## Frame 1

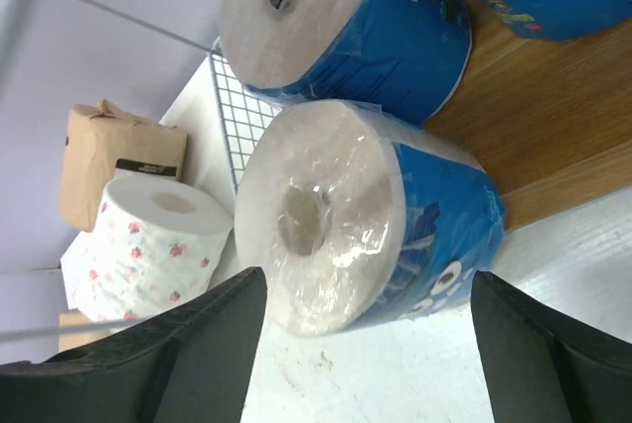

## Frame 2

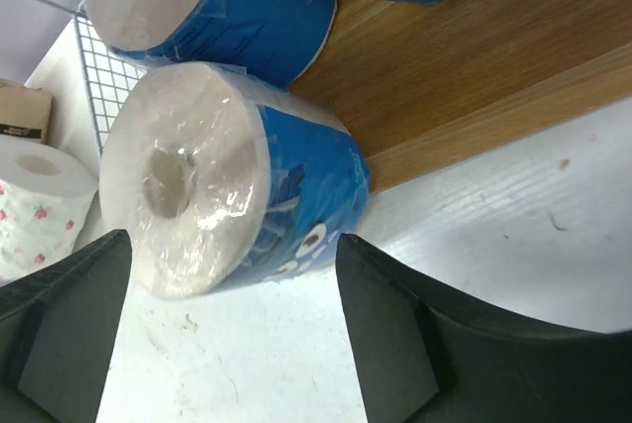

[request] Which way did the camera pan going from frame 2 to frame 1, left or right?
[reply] Left.
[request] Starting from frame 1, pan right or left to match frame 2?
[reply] Right.
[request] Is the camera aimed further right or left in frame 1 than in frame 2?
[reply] Left.
